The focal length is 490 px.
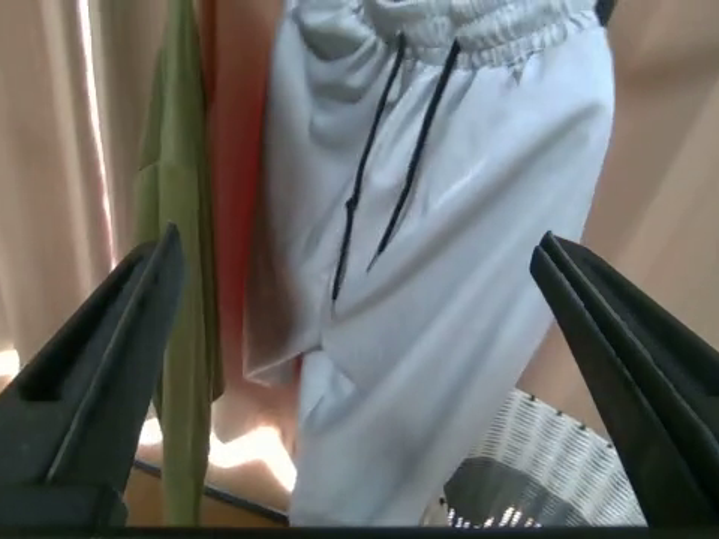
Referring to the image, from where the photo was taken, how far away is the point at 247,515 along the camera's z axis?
0.907 metres

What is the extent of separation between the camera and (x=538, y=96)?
0.336 m

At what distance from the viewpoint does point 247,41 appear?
0.566m

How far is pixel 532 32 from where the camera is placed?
1.101ft

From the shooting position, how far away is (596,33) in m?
0.318

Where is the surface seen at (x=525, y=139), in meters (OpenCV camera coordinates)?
(0.113, -0.089, 0.343)

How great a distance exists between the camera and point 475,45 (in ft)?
1.185

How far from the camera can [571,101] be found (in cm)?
32.5

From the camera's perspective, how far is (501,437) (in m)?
0.845

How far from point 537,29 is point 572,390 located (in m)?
0.569

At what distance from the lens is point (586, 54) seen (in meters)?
0.319

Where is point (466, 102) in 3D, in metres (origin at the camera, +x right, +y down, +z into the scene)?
(0.080, -0.126, 0.374)

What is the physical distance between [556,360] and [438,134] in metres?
0.487

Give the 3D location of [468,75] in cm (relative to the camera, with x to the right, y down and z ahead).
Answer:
(8.1, -14.6, 37.3)
